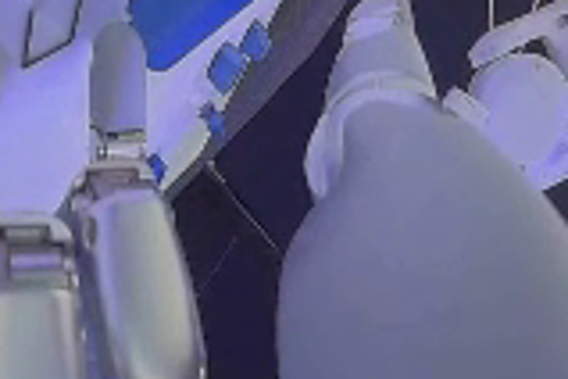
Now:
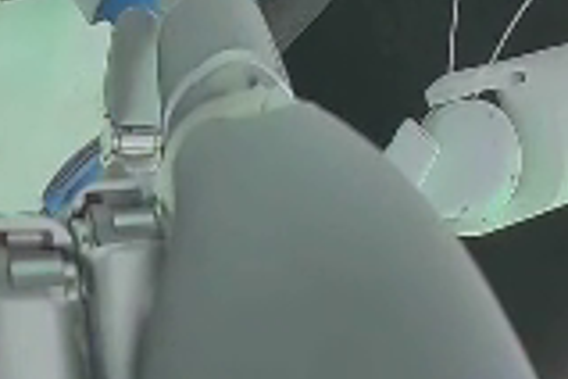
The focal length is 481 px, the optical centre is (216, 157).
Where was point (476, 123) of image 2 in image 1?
[524, 77]
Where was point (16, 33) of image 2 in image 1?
[42, 95]
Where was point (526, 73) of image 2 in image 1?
out of view
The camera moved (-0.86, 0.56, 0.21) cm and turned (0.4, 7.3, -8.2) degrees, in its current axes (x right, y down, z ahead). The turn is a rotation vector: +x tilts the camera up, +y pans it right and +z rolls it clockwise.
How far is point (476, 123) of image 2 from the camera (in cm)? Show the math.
Same point in image 1: (524, 77)
Lens distortion: too large to triangulate
Depth by eye ≈ 33.1 cm
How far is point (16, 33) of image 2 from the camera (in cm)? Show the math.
Same point in image 1: (42, 95)
Lens distortion: too large to triangulate
Depth by eye ≈ 14.9 cm
